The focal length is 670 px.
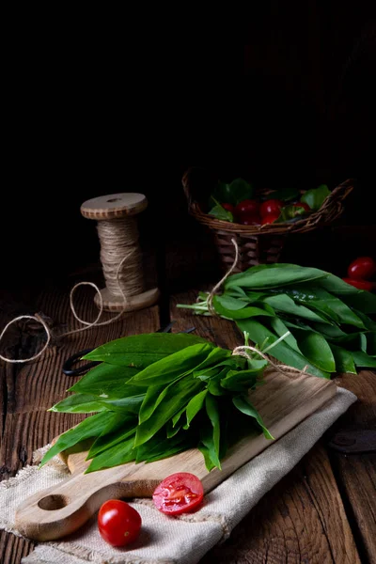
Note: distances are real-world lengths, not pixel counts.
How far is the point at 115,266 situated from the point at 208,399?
41.5 inches

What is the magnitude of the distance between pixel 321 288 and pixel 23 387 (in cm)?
91

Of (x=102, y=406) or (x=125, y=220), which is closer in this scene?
(x=102, y=406)

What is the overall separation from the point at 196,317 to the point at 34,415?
752 millimetres

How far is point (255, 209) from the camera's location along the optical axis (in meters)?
2.49

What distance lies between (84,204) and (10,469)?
110 cm

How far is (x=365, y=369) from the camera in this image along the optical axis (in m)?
1.81

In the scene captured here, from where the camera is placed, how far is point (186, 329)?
2.10m

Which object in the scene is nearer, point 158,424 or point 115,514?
point 115,514

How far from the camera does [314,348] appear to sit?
71.7 inches

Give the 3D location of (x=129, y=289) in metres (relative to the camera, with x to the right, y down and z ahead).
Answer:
(-0.21, 0.03, 2.36)

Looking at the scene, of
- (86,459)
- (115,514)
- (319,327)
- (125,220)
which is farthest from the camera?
(125,220)

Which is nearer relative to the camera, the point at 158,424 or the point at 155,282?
the point at 158,424

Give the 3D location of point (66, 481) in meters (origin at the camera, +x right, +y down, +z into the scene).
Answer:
(-0.22, 0.37, 1.24)

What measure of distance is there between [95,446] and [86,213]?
106 cm

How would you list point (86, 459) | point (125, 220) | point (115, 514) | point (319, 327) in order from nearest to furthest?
point (115, 514), point (86, 459), point (319, 327), point (125, 220)

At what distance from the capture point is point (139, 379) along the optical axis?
1.39 meters

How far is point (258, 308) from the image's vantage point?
6.32ft

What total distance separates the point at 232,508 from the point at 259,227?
4.01 feet

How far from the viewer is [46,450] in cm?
143

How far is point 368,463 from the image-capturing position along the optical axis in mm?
1372

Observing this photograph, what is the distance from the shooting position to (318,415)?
1.49 meters

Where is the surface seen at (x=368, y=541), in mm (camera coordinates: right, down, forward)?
(309, 443, 1146)
